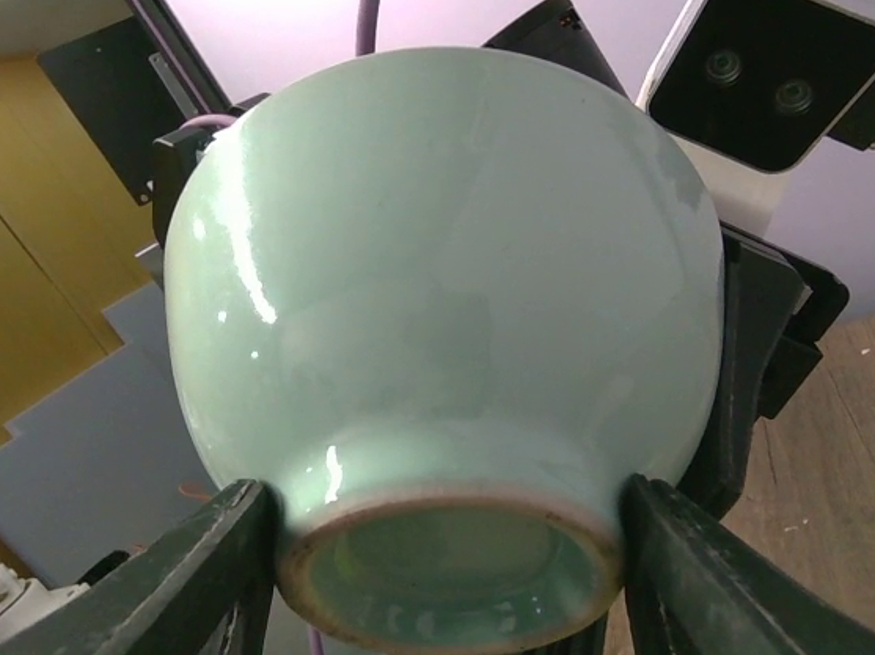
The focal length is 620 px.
L/R offset to the pale mint bowl at column 443, row 277: 1 mm left
distance from camera to the pale mint bowl at column 443, row 277: 83 mm
